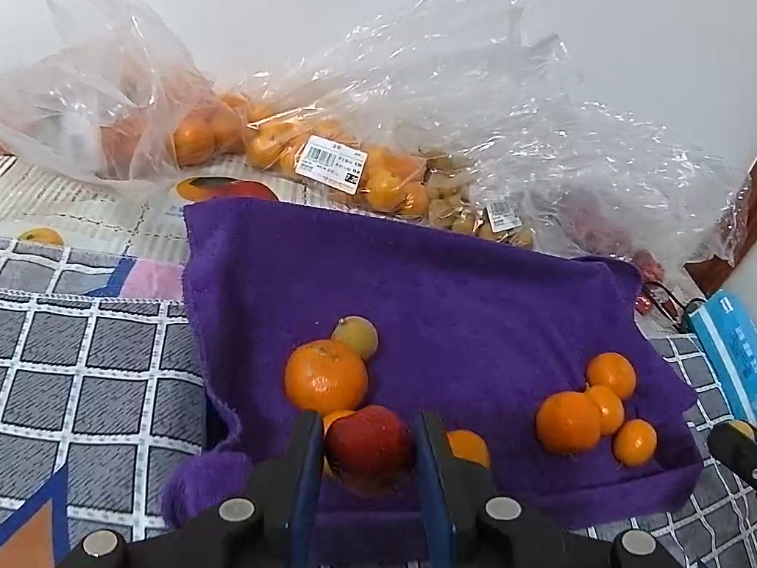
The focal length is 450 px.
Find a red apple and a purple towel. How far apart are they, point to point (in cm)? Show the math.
Red apple: at (368, 439), depth ≈ 11.3 cm
Purple towel: at (448, 307), depth ≈ 32.4 cm
Difference across the image ≈ 6.8 cm
Depth difference = 32.4 - 11.3 = 21.1 cm
Total distance = sqrt(difference across the image^2 + depth difference^2) = sqrt(6.8^2 + 21.1^2) = 22.2 cm
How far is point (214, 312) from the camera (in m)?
0.213
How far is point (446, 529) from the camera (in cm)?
7.6
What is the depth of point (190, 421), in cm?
20.2
